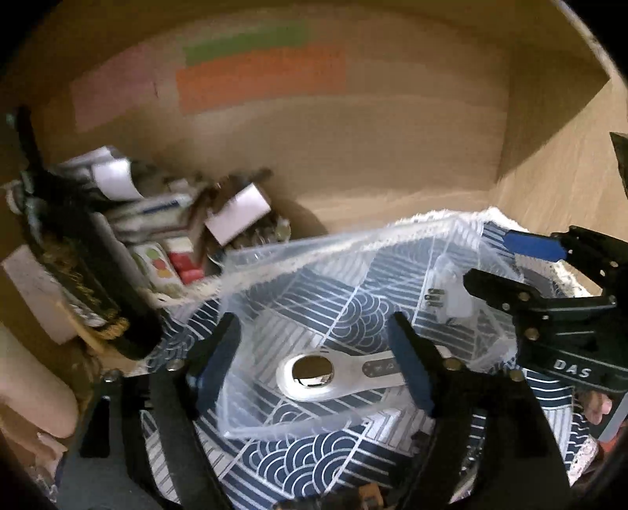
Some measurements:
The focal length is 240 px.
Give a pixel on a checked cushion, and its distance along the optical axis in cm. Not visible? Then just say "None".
None
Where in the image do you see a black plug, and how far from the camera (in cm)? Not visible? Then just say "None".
None
